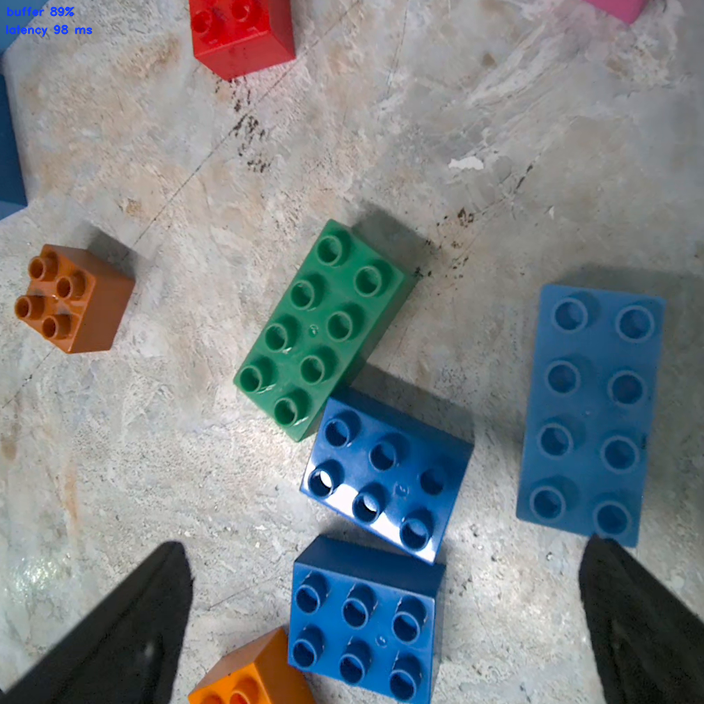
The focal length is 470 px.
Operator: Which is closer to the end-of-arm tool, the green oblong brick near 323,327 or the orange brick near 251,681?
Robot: Should be the green oblong brick.
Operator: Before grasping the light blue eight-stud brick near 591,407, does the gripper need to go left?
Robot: no
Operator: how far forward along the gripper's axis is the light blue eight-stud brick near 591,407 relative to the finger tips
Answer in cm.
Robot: The light blue eight-stud brick near 591,407: 4.2 cm.
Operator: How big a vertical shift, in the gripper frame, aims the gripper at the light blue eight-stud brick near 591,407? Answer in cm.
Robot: You need 0.5 cm up.
